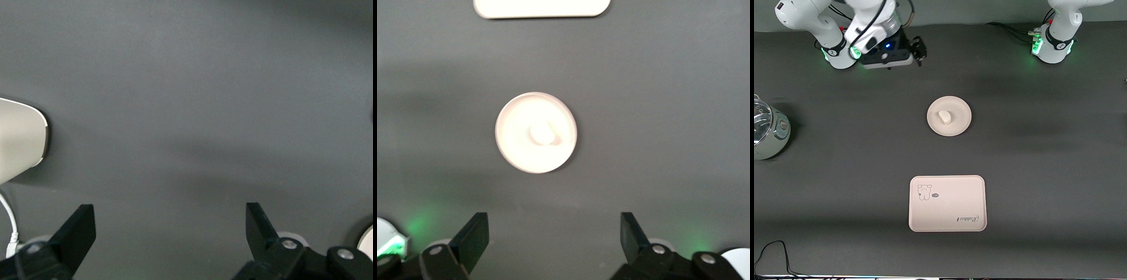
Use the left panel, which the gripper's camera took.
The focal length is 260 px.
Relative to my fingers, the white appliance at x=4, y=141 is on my left.
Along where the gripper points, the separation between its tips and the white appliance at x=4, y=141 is 24 centimeters.
